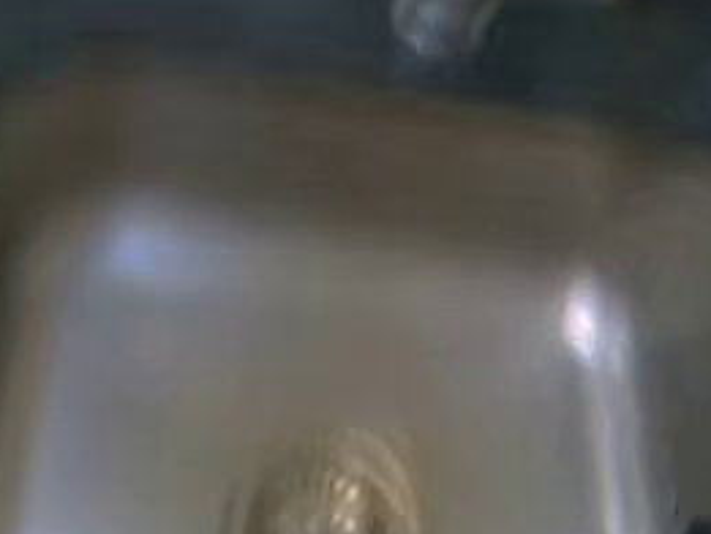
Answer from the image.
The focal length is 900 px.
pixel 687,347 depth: 420 millimeters
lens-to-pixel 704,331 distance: 426 millimeters
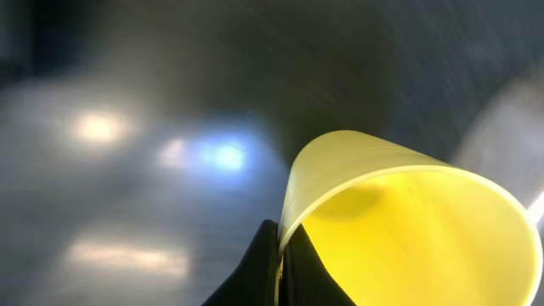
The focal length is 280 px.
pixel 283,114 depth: 160 millimeters
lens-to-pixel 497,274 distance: 92 millimeters
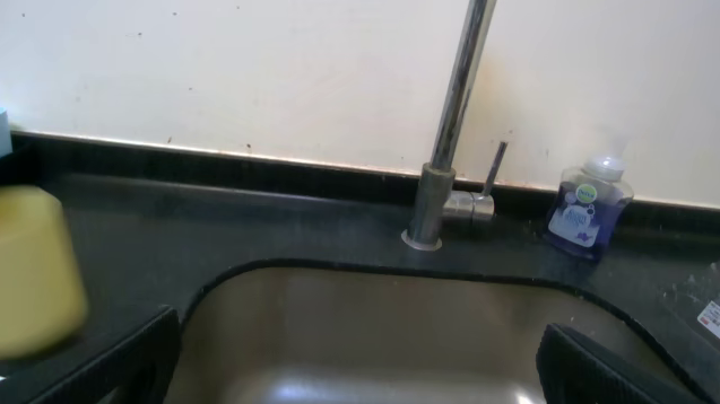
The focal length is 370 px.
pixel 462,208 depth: 401 millimeters
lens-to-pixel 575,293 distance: 392 millimeters
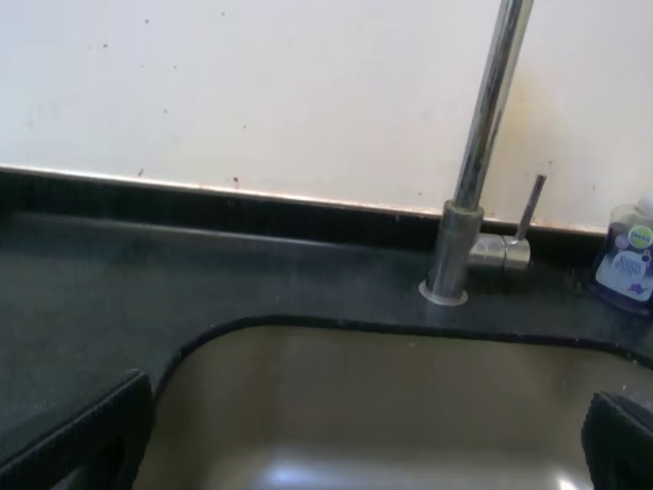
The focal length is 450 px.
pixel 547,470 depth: 414 millimeters
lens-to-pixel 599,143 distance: 447 millimeters
